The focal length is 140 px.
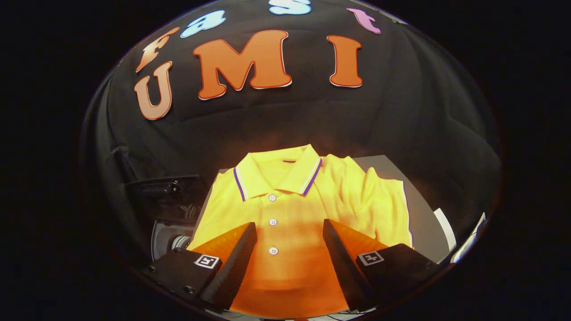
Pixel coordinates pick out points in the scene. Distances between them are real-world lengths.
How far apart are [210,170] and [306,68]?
72.9 cm

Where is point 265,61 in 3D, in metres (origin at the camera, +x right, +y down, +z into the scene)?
(-0.092, -0.433, 0.402)

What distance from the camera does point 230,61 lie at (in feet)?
1.233

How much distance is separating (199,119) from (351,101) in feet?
2.227

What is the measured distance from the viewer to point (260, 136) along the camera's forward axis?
0.614 m

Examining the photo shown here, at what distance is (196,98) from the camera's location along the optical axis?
45.9 cm

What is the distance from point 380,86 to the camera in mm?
480

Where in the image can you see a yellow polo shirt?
(290,209)

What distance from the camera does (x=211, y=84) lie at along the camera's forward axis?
431 mm

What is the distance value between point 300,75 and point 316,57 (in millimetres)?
119

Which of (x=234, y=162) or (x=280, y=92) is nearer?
(x=280, y=92)

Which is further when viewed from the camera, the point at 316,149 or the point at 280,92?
the point at 316,149

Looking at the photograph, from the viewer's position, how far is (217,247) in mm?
90

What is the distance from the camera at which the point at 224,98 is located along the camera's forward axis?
0.484m

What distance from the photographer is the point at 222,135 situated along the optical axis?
1.930 ft

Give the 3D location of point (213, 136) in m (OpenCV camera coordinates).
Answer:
(-0.347, -0.137, 0.584)

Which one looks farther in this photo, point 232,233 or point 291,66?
point 291,66

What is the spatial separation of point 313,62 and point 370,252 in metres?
0.629
